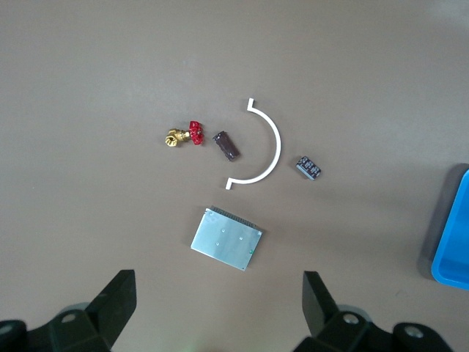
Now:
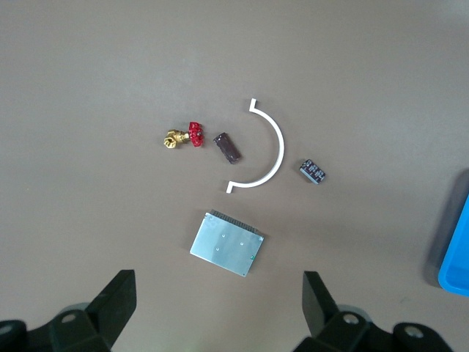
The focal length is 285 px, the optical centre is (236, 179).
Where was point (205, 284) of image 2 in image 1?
[205, 279]
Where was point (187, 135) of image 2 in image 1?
[187, 133]
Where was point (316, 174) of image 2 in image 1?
[312, 170]
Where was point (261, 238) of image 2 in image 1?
[259, 233]
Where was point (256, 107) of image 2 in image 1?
[253, 106]
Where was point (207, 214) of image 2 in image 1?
[207, 210]
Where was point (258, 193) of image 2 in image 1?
[256, 189]
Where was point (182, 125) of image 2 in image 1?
[183, 124]
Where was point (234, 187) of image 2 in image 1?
[233, 183]
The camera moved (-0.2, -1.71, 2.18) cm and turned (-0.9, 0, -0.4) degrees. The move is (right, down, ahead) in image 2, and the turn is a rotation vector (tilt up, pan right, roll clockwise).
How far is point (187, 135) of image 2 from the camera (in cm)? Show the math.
Same point in image 1: (187, 133)
Lens distortion: small
Without the rotation = (187, 133) rotated by (0.9, 0, 0.4) degrees = (187, 128)
Parallax in y = 128 − 135 = -7 px, too small to triangulate
Depth ≈ 57.4 cm
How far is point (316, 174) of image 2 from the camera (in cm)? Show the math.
Same point in image 1: (312, 170)
Lens distortion: small
Without the rotation = (312, 170) rotated by (0.9, 0, 0.4) degrees = (312, 166)
Parallax in y = 166 − 174 = -8 px, too small to triangulate
Depth ≈ 56.9 cm
